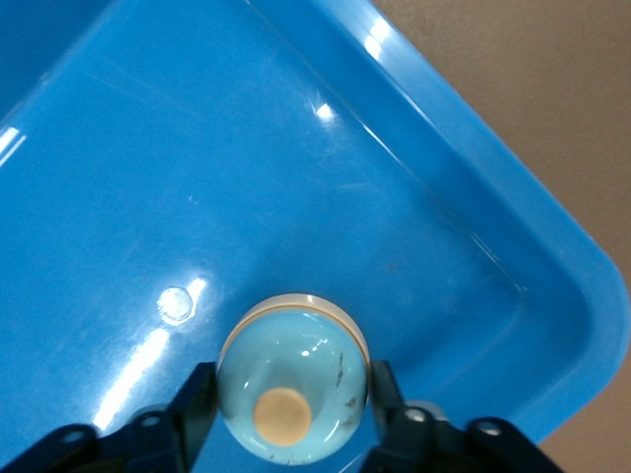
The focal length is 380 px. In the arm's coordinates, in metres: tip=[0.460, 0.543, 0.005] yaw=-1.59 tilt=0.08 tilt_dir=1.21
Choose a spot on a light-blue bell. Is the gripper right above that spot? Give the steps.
Light-blue bell: pixel (293, 378)
Where the gripper would land: (292, 376)
Error right in the image: about 0.006 m
Error up in the image: about 0.015 m
Image right, in the arm's axes = (cos(yaw), sin(yaw)) = (cos(-1.59), sin(-1.59)) = (-0.019, -1.000)
Image up, in the arm's axes = (-sin(yaw), cos(yaw)) = (1.000, -0.019)
Move = error right * image right + error up * image up = 0.006 * (-0.019, -1.000) + 0.015 * (1.000, -0.019) = (0.015, -0.006) m
New position = tip + move = (0.460, 0.543) + (0.015, -0.006) = (0.475, 0.537) m
Length of the move = sqrt(0.015^2 + (-0.006)^2) = 0.016 m
Lined up (within 0.02 m)? 0.016 < 0.02, so yes
